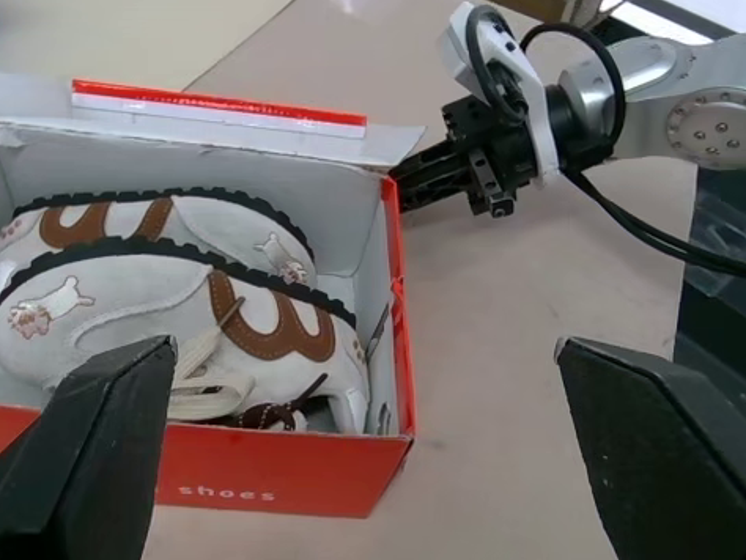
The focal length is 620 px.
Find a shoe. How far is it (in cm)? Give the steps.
Position in the image: (260, 335)
Opposite edges: (5, 290), (367, 376)
Size in pixels = sqrt((367 - 5)**2 + (376 - 290)**2) = 372 px
Physical size ~ 15.4 cm
Depth = focal length * physical size / size in pixels = 620 * 15.4 / 372 = 25.7 cm
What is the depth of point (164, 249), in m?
0.252
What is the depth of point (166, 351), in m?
0.101
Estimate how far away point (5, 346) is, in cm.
23.8
